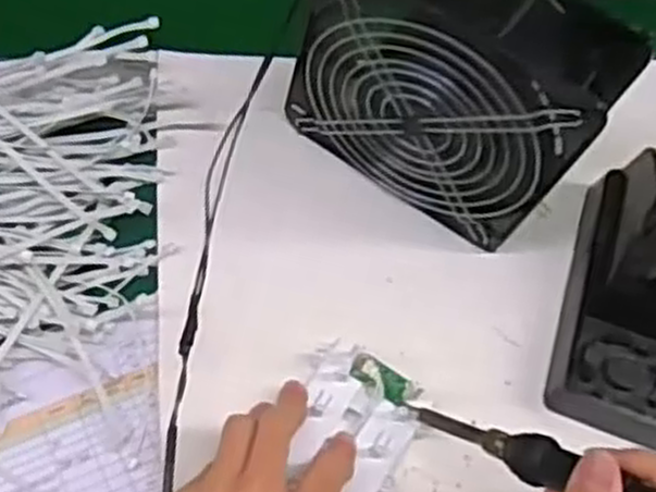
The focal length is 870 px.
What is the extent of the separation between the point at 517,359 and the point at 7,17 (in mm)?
742

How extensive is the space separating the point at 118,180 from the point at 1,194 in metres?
0.07

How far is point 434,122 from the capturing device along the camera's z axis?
0.47m

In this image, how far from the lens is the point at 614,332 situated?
0.53m

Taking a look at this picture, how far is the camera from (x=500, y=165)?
472mm

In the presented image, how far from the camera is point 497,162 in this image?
473mm

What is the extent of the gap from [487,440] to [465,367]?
80 mm

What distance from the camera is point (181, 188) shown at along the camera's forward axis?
514 millimetres

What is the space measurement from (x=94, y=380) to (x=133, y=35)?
226 mm

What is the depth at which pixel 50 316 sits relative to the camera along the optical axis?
0.45m

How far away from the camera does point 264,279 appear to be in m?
0.52

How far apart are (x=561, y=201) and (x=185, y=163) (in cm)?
22.7

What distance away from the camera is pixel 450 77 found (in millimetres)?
450

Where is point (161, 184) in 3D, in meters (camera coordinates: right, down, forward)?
(-0.101, -0.037, 0.518)

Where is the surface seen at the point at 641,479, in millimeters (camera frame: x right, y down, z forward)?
(120, 93, 382)

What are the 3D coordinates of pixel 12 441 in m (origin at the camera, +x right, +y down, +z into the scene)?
(-0.164, 0.102, 0.432)

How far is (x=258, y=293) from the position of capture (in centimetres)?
51.3

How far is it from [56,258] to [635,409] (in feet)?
1.04
